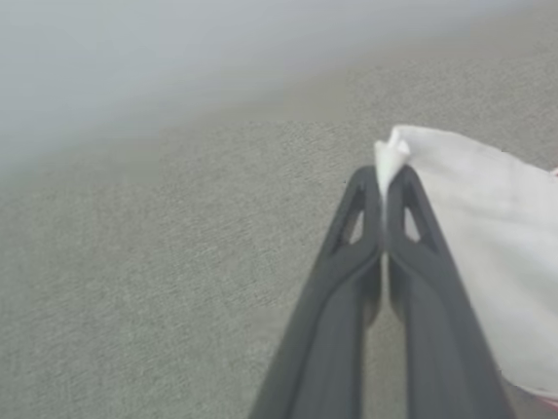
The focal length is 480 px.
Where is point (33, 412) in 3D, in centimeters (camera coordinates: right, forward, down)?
(-11.7, 28.1, 9.9)

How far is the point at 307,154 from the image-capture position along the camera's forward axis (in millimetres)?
343

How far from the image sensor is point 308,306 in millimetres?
72

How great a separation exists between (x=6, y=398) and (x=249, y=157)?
18.7 cm

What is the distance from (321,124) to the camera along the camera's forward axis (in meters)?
0.362

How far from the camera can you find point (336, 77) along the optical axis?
0.402 metres

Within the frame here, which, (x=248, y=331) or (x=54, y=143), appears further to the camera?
(x=54, y=143)

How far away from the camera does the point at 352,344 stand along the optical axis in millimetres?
67

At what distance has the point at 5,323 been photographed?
323 millimetres

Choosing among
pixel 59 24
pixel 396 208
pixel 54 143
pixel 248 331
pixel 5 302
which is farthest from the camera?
pixel 54 143

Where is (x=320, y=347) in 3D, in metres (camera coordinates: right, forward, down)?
(0.006, 0.066, 0.018)

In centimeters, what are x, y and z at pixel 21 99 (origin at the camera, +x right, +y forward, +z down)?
(-26.1, 55.7, -11.6)

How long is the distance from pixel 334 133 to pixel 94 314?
0.604 ft

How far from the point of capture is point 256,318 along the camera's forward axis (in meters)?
0.275

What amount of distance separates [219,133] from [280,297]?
0.525 feet

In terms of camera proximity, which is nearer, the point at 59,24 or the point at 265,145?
the point at 265,145

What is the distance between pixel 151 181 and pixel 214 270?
101 millimetres

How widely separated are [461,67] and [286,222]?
0.650 feet

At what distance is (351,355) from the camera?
2.60 inches

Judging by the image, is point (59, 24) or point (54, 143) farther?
point (54, 143)

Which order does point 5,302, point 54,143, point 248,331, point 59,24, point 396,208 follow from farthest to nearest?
point 54,143, point 59,24, point 5,302, point 248,331, point 396,208

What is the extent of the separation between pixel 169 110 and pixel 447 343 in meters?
0.578

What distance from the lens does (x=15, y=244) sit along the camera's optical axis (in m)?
0.365
